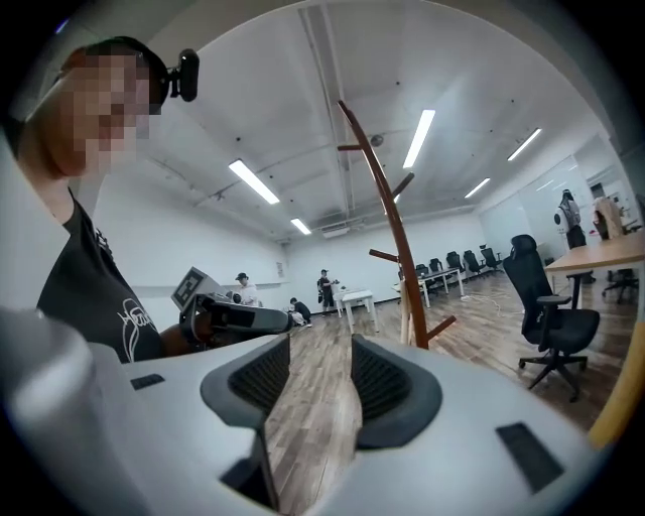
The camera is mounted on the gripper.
Now find how far the point at [424, 252] is from the rack at [388, 190].
around 5.54 metres
Which of these is closer to the viewer: the point at [244, 147] or the rack at [388, 190]?
the rack at [388, 190]
Does the point at [252, 320] appear deeper in the image than the point at [374, 265]?
no
I'd like to know which is nearer the camera: the point at [424, 252] or the point at [228, 173].
the point at [228, 173]
what is distance of the point at [286, 180] to the camera
around 2.92 metres
How far into the scene is the point at [286, 396], counting from the camera?
around 1.26 metres
